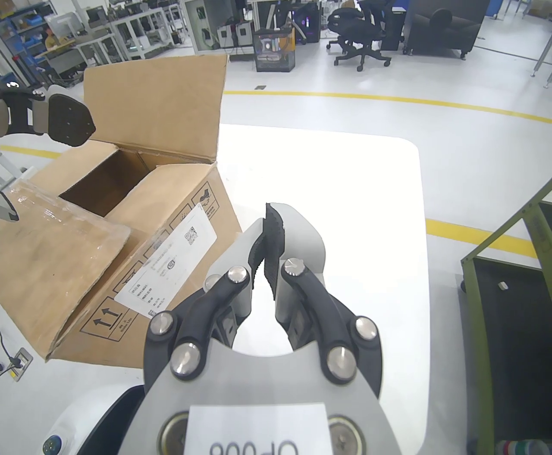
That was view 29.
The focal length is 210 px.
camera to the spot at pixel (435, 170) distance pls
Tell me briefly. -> About 1.19 meters.
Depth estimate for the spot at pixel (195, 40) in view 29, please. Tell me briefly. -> Around 2.87 meters.
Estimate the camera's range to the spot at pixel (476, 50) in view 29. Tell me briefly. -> Around 2.31 meters.
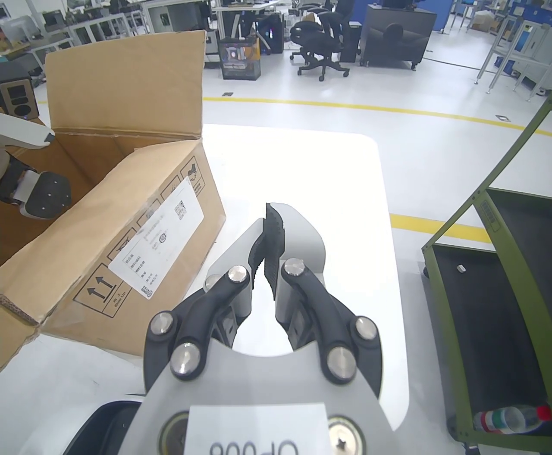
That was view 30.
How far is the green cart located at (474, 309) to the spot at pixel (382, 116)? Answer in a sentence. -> I'd say 1.69 meters.
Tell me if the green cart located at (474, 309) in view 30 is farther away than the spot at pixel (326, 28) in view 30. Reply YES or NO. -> NO
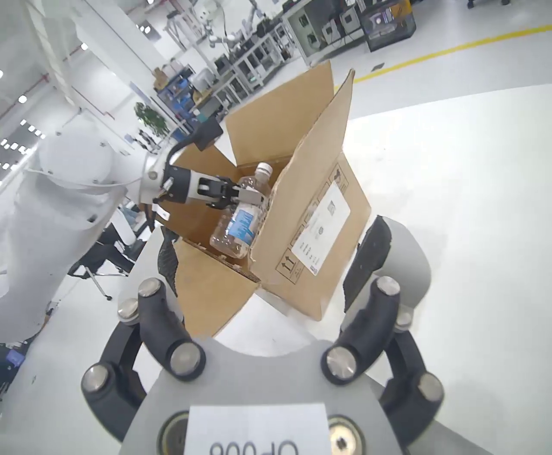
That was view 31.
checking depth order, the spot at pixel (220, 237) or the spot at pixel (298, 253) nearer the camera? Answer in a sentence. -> It looks like the spot at pixel (298, 253) is nearer.
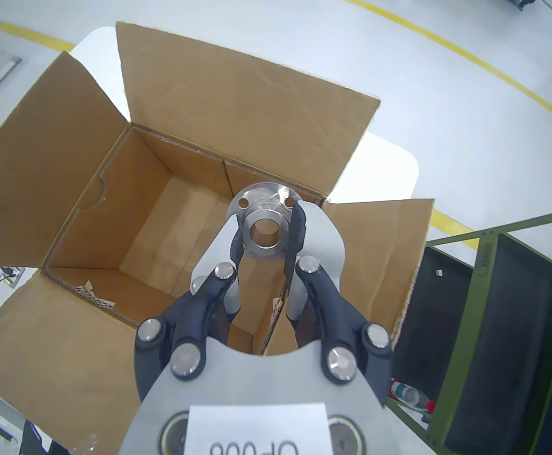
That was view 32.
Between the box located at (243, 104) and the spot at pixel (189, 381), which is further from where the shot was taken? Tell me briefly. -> The box located at (243, 104), by depth.
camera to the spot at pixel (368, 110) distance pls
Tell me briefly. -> Estimated at 0.19 meters.
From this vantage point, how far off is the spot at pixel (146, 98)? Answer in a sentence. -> The spot at pixel (146, 98) sits about 0.27 meters away.
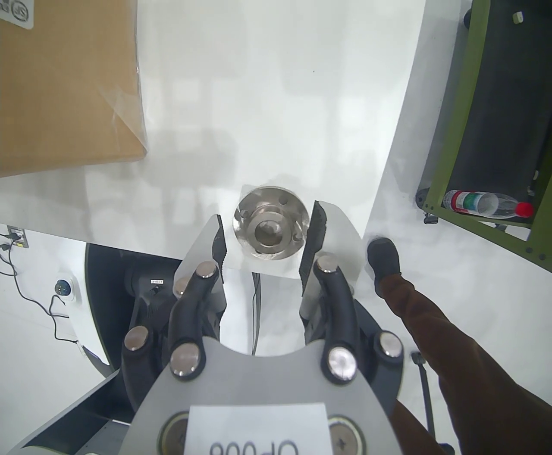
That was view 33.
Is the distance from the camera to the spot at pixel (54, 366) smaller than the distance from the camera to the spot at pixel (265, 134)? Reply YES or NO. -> NO
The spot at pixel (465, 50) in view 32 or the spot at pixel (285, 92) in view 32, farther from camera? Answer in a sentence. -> The more distant is the spot at pixel (465, 50) in view 32.
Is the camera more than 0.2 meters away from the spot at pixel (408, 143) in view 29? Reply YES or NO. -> YES
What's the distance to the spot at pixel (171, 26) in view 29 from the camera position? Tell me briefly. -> 4.04 meters.
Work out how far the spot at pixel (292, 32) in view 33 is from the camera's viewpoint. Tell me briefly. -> 0.12 meters.
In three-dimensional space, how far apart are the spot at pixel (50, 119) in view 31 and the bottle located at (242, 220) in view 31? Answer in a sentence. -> I get 7.12 meters.
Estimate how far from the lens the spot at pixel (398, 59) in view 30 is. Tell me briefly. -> Around 2.53 meters.
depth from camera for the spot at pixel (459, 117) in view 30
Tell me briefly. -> Close to 1.74 meters.
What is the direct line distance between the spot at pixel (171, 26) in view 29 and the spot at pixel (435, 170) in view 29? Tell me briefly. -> Somewhere around 5.60 meters.
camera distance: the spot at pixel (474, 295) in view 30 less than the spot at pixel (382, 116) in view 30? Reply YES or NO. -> YES
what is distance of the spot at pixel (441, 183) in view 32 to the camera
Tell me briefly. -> Roughly 1.09 meters.
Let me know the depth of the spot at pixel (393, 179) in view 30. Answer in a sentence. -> I'd estimate 1.27 meters.
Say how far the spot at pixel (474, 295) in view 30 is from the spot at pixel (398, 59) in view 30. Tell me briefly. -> About 3.17 meters apart.
